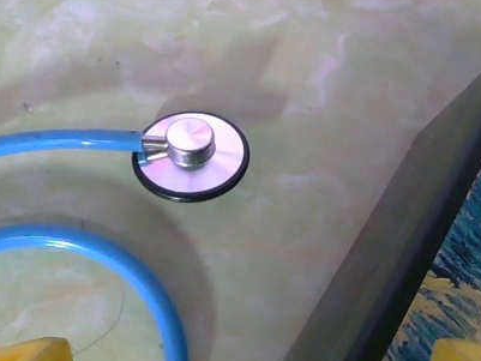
| the blue stethoscope tube located at (x=5, y=245) axial distance ahead of gripper | 0.07m |
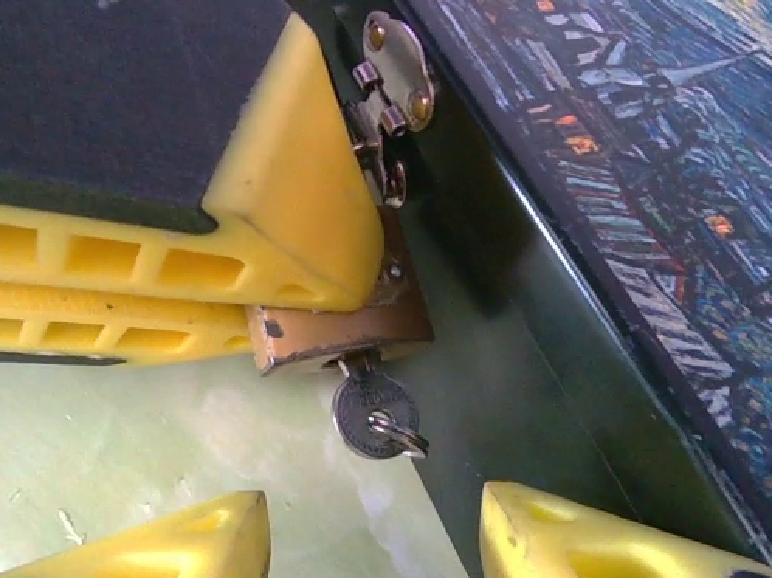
| the box located at (x=670, y=140) axial distance ahead of gripper | 0.03m |
